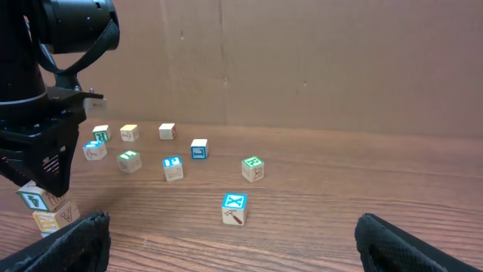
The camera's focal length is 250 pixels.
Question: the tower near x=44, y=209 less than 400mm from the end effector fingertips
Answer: yes

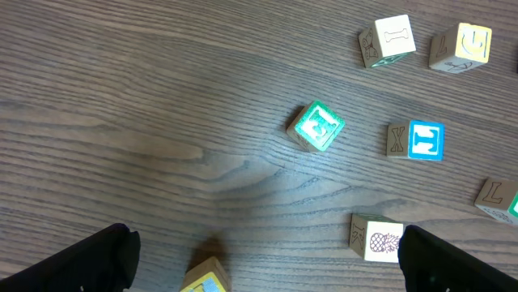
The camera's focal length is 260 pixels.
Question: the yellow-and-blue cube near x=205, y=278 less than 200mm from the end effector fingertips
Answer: yes

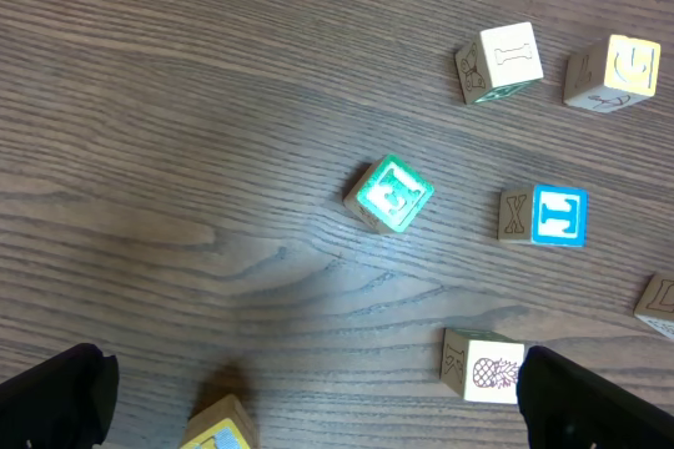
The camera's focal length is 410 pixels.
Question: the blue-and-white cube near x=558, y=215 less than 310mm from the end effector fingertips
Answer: yes

